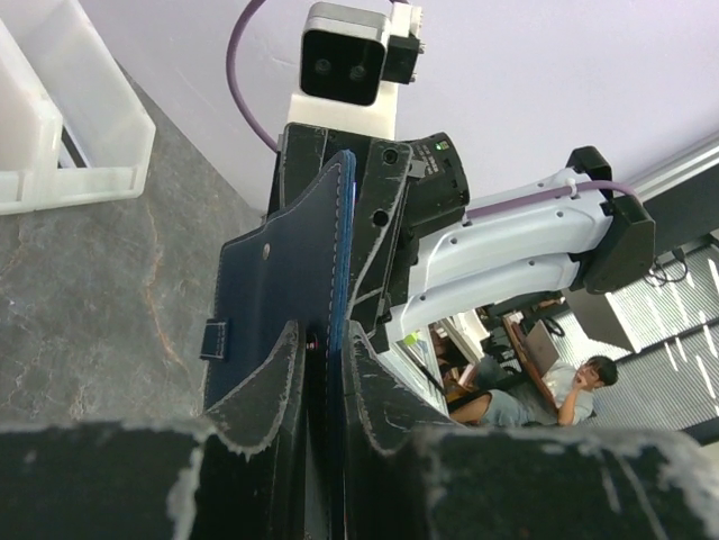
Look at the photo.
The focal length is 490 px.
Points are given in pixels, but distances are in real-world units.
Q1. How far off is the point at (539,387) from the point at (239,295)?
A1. Close to 134.8 in.

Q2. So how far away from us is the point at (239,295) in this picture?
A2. That's 7.2 in.

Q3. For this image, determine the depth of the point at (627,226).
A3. I'd estimate 16.0 in.

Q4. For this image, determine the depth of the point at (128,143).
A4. Looks like 16.5 in.

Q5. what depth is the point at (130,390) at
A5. That's 14.1 in.

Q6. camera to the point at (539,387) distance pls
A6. Roughly 129.1 in.

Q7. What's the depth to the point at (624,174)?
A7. Estimated at 30.6 in.

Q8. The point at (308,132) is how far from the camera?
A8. I'd say 9.4 in.

